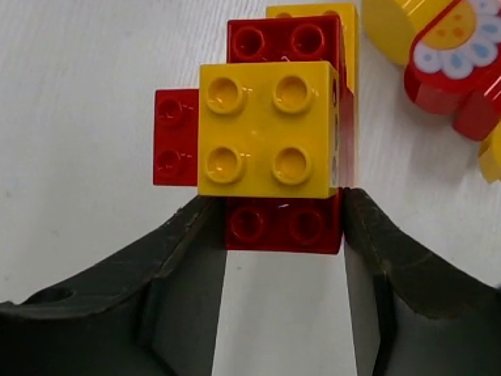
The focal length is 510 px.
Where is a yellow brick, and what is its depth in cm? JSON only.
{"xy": [268, 114], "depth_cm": 11.7}
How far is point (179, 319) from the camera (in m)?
0.091
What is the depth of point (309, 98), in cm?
11.4
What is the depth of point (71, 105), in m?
0.285
